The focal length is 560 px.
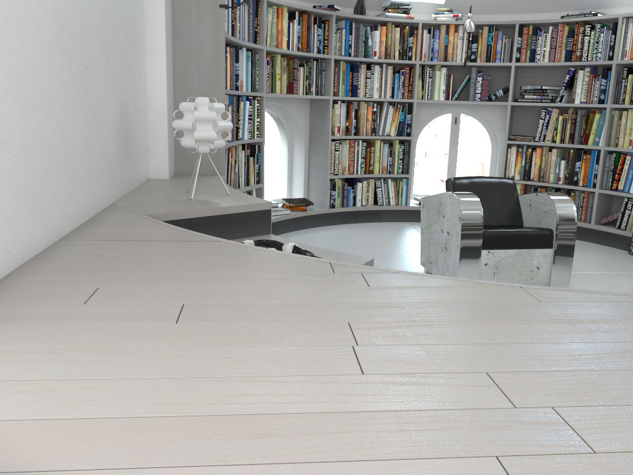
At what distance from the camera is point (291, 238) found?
5100 millimetres

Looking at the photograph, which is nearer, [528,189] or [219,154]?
[219,154]

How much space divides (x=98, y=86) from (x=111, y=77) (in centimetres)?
24

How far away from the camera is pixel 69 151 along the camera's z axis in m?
2.10

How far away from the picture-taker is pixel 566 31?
520 centimetres

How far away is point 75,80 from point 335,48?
360 centimetres

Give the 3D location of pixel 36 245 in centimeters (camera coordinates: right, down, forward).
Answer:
(-91, 3, 181)

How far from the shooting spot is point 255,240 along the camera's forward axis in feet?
9.24

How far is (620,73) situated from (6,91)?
5036 mm

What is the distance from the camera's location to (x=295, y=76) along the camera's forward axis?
5114 mm

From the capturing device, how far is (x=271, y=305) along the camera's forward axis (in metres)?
1.42

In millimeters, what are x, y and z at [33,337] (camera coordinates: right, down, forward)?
(-602, 212, 1194)

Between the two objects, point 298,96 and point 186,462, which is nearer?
point 186,462

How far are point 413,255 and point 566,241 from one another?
4.21ft

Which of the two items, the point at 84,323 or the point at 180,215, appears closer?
the point at 84,323

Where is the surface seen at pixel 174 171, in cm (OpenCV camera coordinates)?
(-99, -46, 388)

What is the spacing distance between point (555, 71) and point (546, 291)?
4688mm

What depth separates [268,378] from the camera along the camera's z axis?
105cm

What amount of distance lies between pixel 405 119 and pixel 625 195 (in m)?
2.19

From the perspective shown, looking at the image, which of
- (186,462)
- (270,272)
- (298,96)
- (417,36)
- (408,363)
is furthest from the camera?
(417,36)

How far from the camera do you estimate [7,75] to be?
1578 millimetres

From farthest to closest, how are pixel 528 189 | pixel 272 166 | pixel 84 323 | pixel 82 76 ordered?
pixel 272 166 → pixel 528 189 → pixel 82 76 → pixel 84 323

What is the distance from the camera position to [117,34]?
9.10 feet
